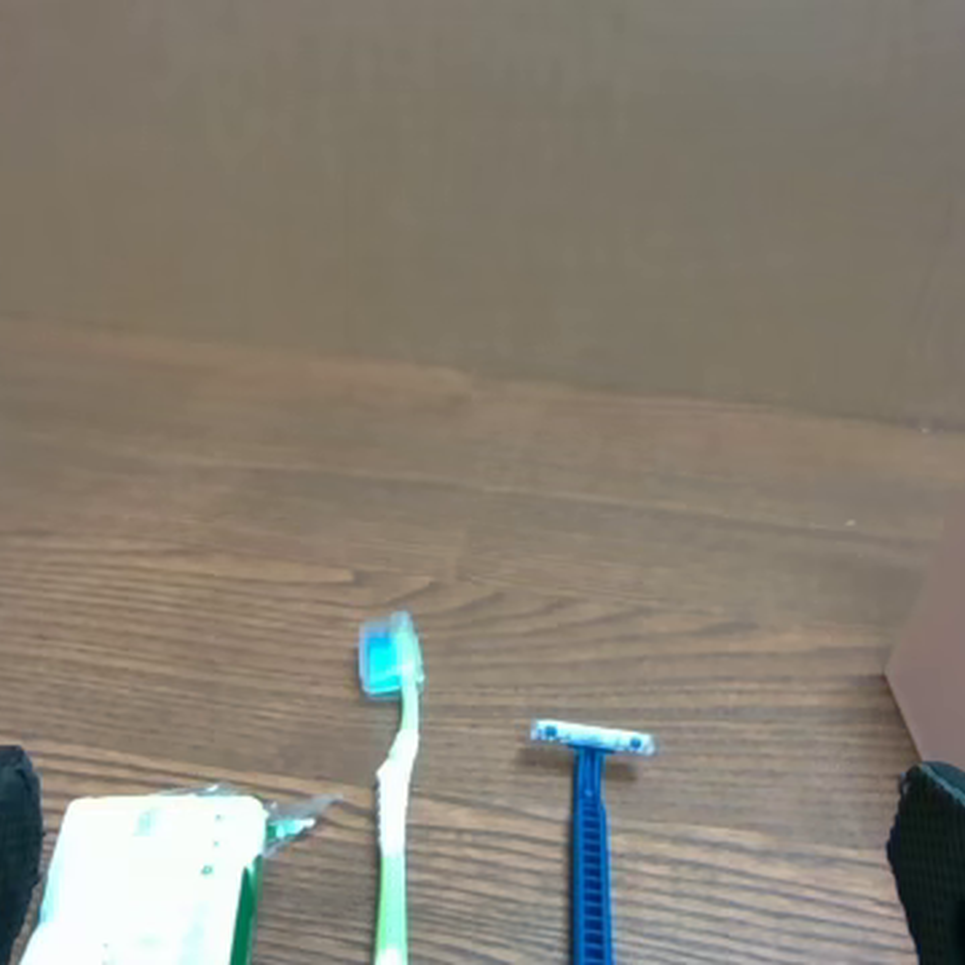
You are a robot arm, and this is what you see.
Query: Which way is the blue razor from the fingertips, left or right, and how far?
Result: 45 millimeters to the right
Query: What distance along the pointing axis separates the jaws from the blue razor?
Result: 168 millimeters
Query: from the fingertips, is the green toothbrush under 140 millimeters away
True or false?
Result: false
